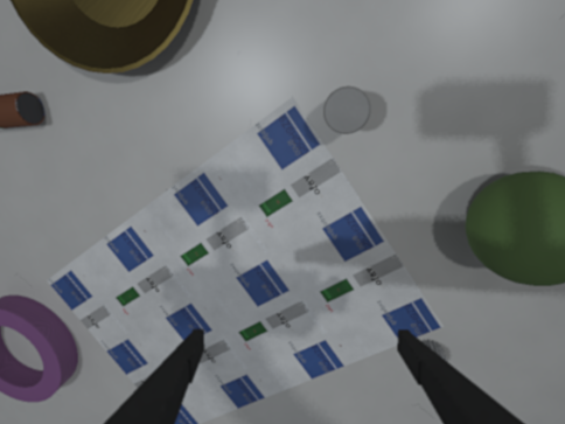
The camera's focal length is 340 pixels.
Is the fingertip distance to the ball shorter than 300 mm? Yes
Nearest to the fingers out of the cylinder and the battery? The cylinder
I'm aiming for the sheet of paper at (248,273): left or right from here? Left
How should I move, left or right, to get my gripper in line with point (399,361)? Right
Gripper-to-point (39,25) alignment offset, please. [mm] Left: 178 mm, then up: 176 mm
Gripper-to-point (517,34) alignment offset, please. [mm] Right: 130 mm, then up: 157 mm
